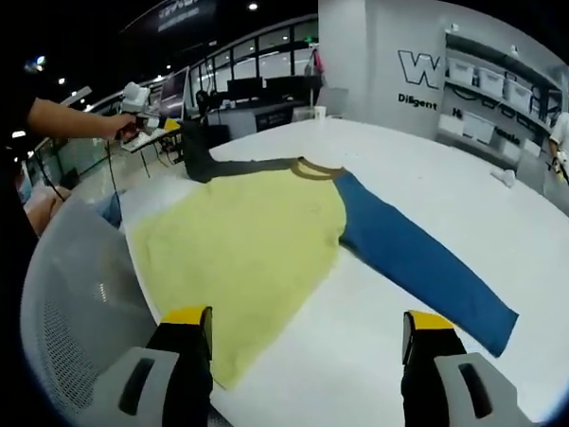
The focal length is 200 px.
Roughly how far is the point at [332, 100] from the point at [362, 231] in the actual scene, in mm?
Approx. 2367 mm
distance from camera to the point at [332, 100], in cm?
Approx. 212.9 cm
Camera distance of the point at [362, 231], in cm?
Approx. 28.5 cm
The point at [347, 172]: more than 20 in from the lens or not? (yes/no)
No
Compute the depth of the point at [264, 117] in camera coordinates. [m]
Approx. 2.216 m
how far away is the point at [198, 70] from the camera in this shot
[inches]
Approx. 187.3 in
